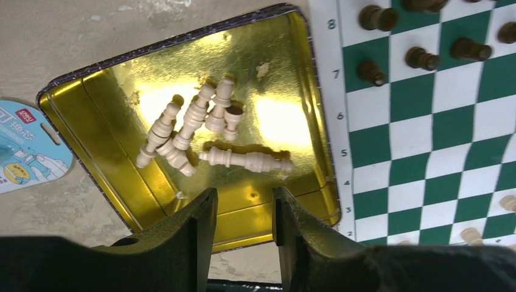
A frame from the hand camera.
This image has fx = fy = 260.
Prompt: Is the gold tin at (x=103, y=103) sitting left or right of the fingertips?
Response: left

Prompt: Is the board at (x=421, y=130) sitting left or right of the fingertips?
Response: right

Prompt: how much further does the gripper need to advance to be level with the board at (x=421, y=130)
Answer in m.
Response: 0.088 meters

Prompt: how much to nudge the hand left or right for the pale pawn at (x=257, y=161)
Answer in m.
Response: 0.004 meters right

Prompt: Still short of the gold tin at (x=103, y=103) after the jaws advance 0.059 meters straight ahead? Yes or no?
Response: yes

